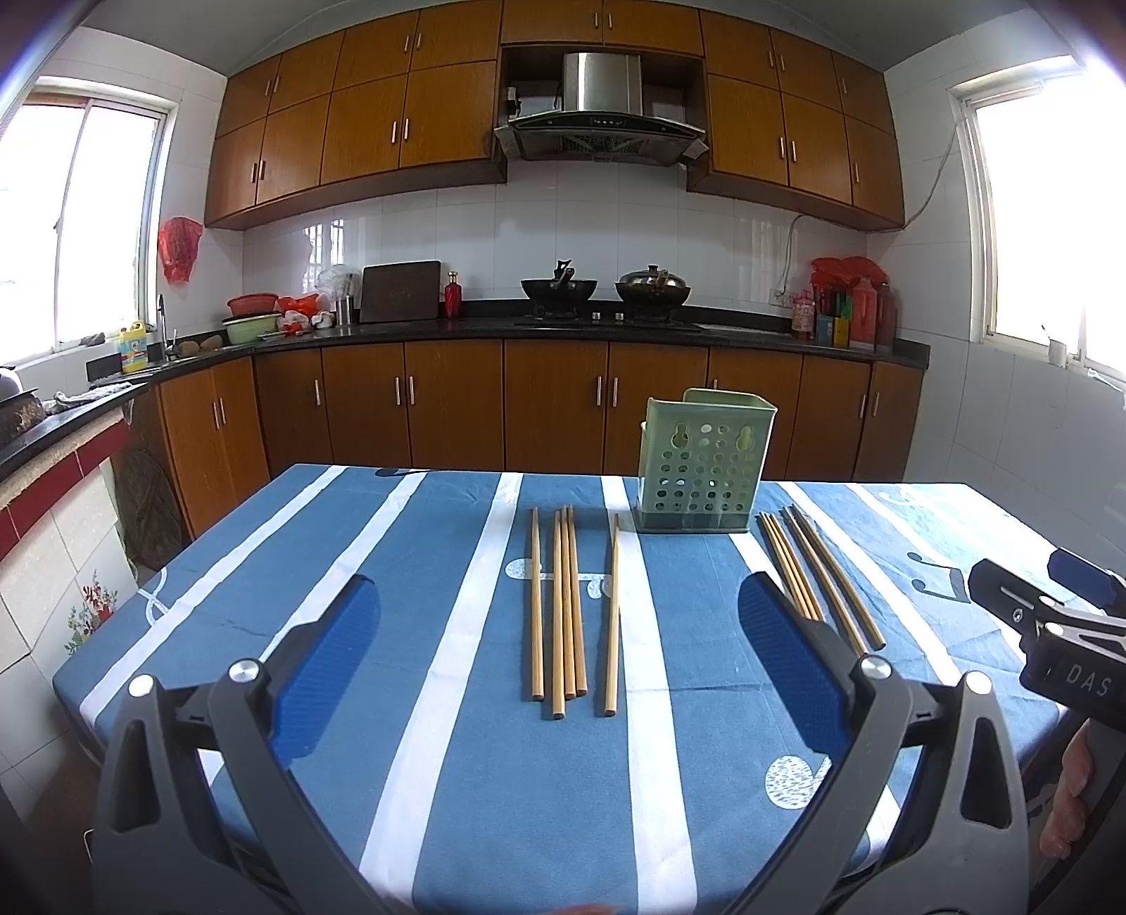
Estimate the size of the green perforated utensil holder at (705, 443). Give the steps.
Physical span: about 15.1 cm
Edges: (696, 532), (712, 390)
Apparent span = sqrt((712 - 696)^2 + (532 - 390)^2) = 143 px
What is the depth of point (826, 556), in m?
0.376
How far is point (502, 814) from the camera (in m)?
0.159
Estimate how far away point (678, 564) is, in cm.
38.0
